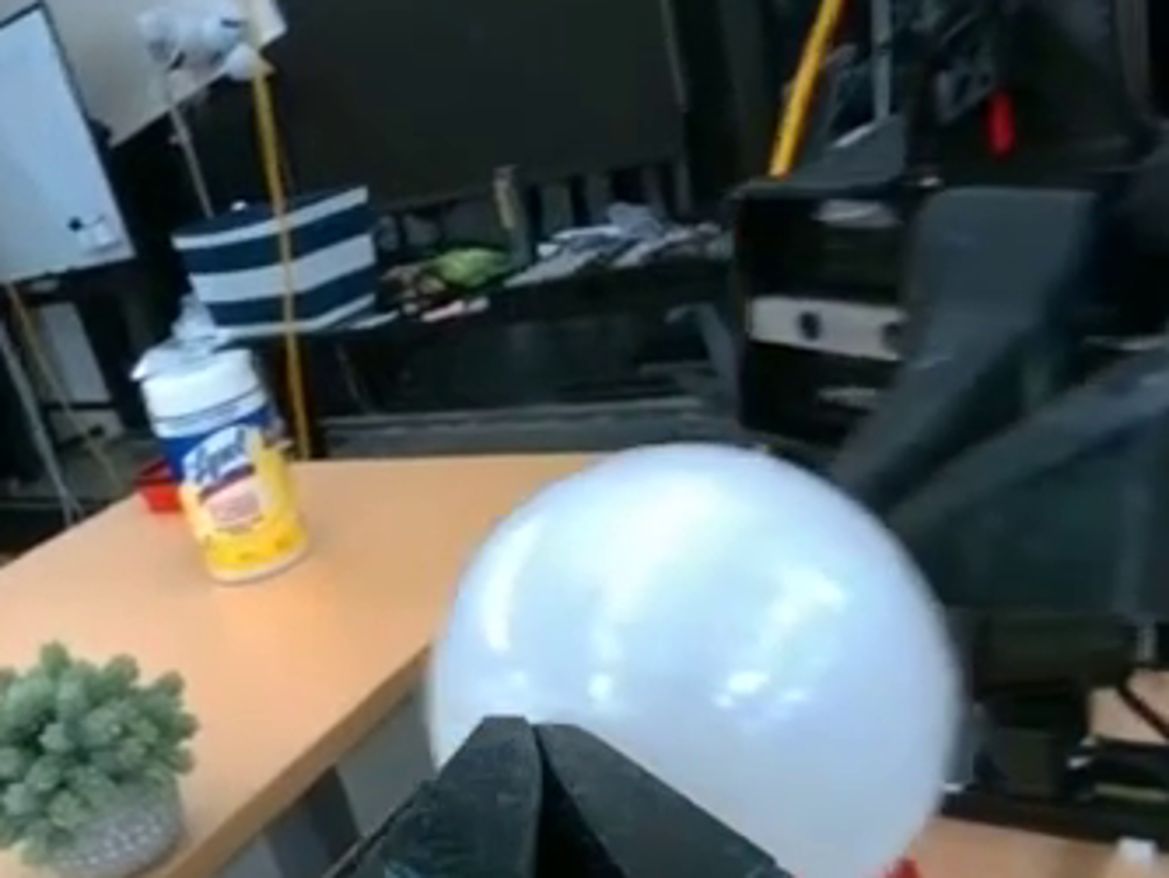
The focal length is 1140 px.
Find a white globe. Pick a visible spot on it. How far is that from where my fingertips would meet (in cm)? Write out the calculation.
Where the fingertips would meet: at (528, 778), depth ~ 11.0 cm
White globe: at (698, 617), depth ~ 11.0 cm
Ahead = object depth - fingertip depth = 11.0 - 11.0 = 0.0 cm
Right of the fingertips ~ 1.7 cm
Down from the fingertips ~ -1.5 cm
Total distance = sqrt(ahead**2 + right**2 + down**2) = sqrt(0.0**2 + 1.7**2 + (-1.5)**2) = 2.3 cm
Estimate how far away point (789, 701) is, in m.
0.109
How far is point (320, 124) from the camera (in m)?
3.586
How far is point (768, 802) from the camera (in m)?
0.108
